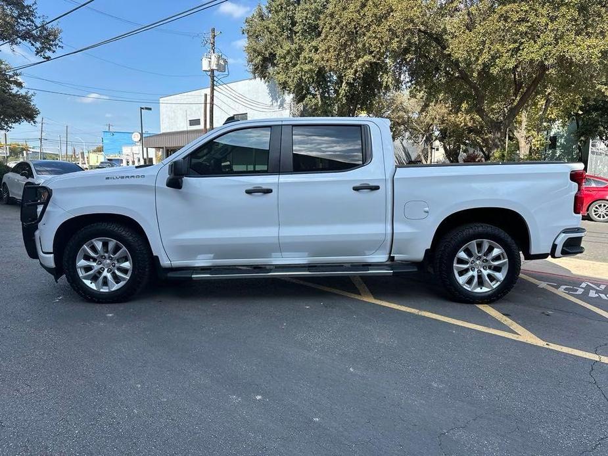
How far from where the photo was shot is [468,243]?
4.71 m

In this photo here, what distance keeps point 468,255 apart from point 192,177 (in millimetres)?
3193

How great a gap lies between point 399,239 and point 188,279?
2375mm

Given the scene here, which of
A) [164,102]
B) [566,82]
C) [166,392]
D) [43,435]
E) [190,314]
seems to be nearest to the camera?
[43,435]

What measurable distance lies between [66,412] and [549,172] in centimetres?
494

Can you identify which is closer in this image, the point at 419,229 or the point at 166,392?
the point at 166,392

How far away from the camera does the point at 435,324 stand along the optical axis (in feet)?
14.2

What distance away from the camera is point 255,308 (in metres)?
4.76

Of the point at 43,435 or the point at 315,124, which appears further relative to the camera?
the point at 315,124

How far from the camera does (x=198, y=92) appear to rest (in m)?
36.1

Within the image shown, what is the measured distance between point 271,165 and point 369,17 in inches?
478

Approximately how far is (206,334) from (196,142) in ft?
6.75

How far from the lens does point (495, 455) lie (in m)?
2.43

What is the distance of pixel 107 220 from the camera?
4.71m

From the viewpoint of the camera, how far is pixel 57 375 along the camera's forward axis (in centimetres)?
327

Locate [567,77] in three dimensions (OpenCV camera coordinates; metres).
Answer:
(8.49, -4.84, 13.65)

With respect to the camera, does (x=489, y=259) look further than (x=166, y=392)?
Yes

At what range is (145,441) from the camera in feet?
8.27

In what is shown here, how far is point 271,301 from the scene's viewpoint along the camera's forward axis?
4988 mm

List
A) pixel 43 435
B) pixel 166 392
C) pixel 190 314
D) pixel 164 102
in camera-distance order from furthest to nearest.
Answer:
pixel 164 102 > pixel 190 314 > pixel 166 392 > pixel 43 435

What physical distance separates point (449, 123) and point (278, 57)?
40.5 ft

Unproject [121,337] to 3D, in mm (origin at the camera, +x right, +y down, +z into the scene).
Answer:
(-1711, 1025, 3967)

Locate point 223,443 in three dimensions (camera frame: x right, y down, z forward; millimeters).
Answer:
(-481, 1281, 2521)
